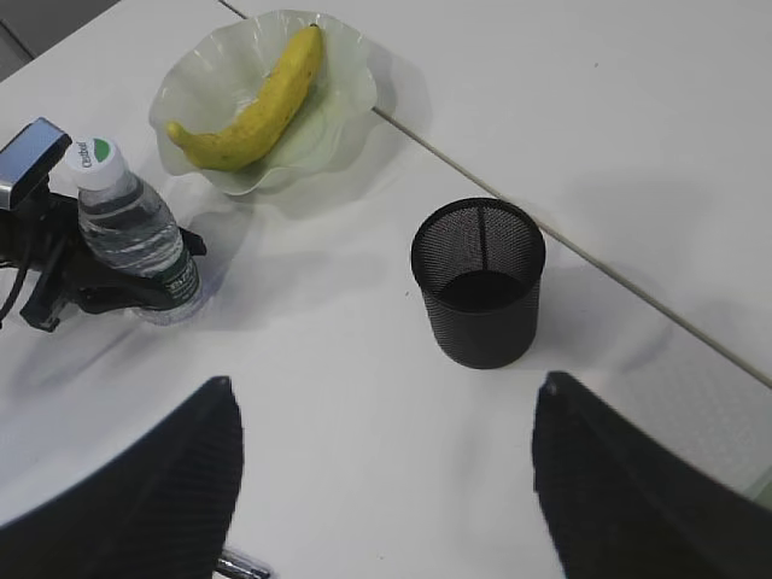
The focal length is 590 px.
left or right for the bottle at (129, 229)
left
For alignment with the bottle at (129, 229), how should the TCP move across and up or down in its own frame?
0.171 m left / 0.075 m down
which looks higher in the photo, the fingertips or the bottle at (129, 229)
The bottle at (129, 229)
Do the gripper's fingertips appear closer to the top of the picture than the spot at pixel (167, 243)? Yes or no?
No
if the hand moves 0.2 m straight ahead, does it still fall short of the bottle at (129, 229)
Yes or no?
Yes
